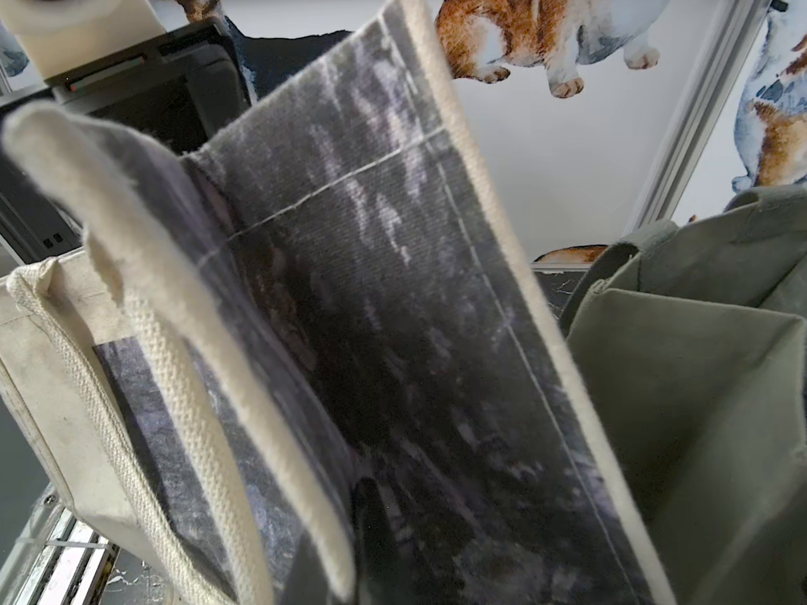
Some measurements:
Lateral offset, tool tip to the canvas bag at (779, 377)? right 20.4cm
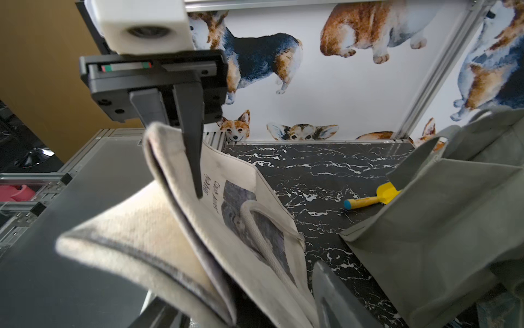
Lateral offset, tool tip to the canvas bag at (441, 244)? right 28.4cm
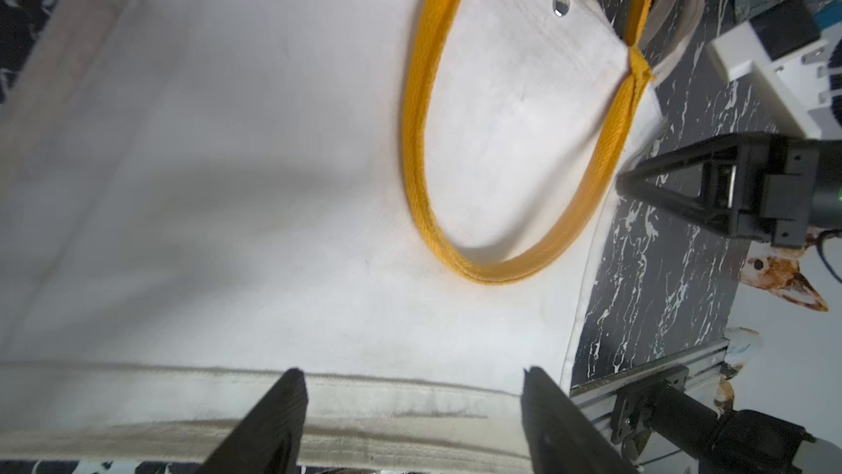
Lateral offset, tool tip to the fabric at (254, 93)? left 6.4cm
